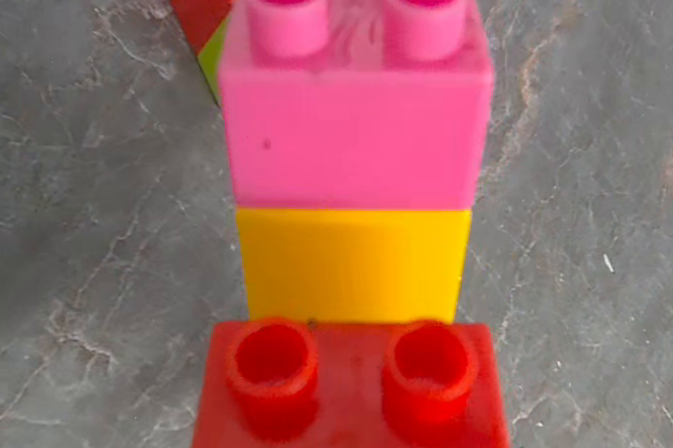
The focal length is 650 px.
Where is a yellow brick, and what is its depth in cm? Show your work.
Position in the image: (333, 266)
Endpoints: (244, 264), (462, 266)
Size in pixels = √((462 - 244)² + (266 - 264)²) = 218 px
True size ≈ 3.1 cm
Depth = focal length · true size / size in pixels = 650 · 3.1 / 218 = 9.2 cm
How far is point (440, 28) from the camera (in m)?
0.074
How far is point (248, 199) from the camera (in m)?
0.084
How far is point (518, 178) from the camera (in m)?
0.293
